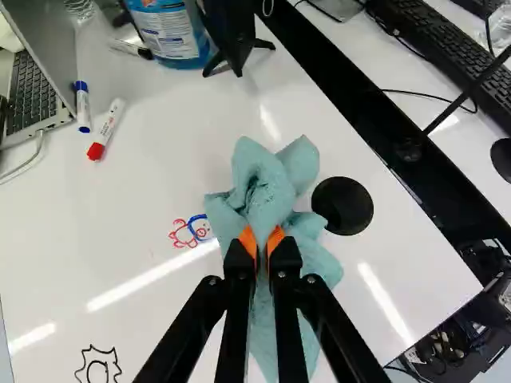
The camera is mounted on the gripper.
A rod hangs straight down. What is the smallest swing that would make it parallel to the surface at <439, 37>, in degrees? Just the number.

86

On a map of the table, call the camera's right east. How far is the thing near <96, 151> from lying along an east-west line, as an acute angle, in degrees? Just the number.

78

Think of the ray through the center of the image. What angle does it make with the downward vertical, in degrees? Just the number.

20

